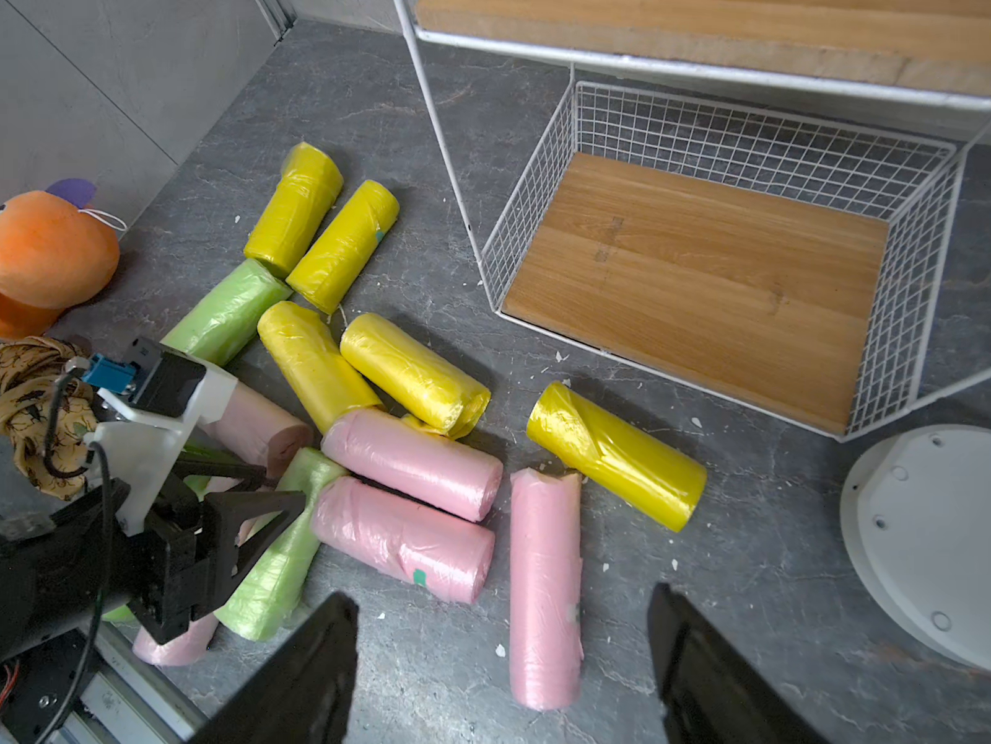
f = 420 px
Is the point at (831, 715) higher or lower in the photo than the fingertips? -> Lower
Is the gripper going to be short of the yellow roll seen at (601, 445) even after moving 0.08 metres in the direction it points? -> Yes
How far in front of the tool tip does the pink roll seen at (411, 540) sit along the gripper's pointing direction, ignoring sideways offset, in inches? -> 6.1 inches
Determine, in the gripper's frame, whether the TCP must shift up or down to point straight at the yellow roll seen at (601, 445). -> Down
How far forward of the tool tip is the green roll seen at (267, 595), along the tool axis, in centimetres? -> 14.2 centimetres
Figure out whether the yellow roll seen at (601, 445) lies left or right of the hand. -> Right
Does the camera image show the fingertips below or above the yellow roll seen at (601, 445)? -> Below
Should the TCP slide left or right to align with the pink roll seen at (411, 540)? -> Left
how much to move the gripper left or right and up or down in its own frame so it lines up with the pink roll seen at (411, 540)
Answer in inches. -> Left: 2.9 inches, down: 5.8 inches
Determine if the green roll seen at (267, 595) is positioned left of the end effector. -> Yes
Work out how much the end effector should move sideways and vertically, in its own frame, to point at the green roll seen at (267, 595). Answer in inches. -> Left: 7.2 inches, down: 7.3 inches
